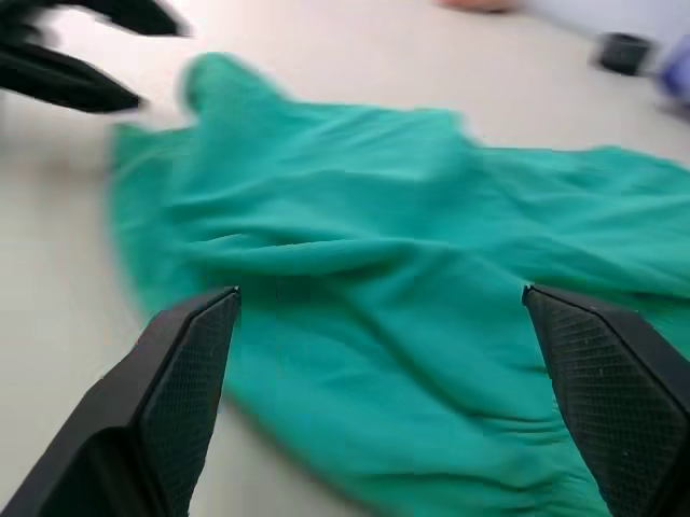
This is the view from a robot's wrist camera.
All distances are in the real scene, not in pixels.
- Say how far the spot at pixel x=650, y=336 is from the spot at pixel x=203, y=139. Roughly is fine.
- 22 cm
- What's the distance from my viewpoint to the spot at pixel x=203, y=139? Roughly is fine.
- 23 cm
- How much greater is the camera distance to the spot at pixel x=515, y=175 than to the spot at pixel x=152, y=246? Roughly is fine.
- 6 cm
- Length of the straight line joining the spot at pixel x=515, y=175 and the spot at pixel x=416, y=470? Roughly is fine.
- 19 cm
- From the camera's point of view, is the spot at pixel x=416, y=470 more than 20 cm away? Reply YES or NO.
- NO
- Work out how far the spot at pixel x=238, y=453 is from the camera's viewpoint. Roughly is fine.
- 14 cm
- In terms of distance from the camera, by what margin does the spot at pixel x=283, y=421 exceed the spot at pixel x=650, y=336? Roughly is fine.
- 7 cm
